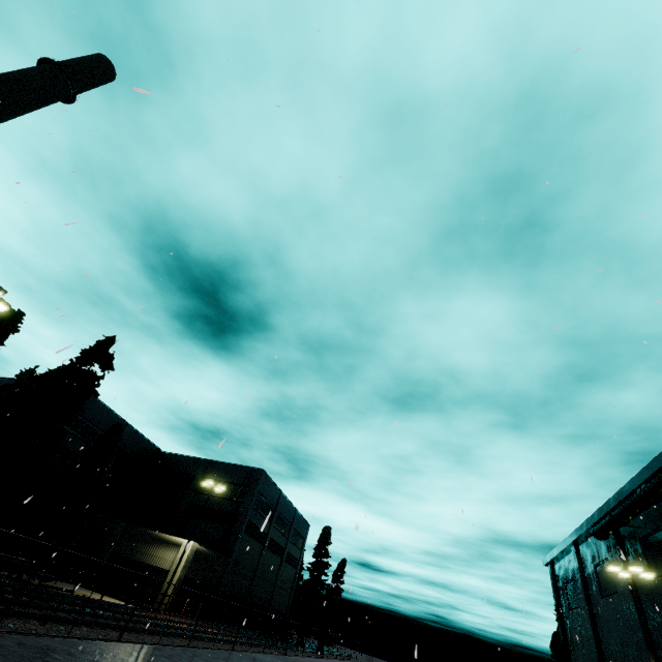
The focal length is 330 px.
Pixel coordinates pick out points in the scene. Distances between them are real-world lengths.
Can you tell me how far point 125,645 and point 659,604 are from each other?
33263 mm

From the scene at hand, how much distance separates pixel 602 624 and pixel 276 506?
3653 cm

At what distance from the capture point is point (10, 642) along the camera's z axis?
838 centimetres

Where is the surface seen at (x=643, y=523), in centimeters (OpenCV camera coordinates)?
(2371, 1462, 2508)

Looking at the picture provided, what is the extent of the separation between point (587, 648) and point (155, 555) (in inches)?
1712

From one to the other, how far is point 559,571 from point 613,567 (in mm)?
25343

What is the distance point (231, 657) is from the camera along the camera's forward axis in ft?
55.2

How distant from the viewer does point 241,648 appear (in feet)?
70.8

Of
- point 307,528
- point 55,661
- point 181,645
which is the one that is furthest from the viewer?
point 307,528

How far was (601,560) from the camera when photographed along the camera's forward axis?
3109 cm

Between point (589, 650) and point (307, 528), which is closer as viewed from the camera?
point (589, 650)

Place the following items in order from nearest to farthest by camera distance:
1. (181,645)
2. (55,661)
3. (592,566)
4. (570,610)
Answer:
(55,661) < (181,645) < (592,566) < (570,610)

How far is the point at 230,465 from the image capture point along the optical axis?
43.8m

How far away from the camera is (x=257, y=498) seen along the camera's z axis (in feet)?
137

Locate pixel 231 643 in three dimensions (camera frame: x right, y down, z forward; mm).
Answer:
(-6507, 20398, 21578)

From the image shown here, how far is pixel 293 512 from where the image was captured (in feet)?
173

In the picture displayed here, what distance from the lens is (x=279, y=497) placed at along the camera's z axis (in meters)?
47.4

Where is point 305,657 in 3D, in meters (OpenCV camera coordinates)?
(-2.35, 30.26, 30.69)

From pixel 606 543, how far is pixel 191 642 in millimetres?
35131

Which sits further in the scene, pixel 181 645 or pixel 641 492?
pixel 641 492

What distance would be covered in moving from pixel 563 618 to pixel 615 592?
15800 mm

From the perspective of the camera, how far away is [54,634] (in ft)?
34.7

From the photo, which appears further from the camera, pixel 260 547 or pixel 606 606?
pixel 260 547
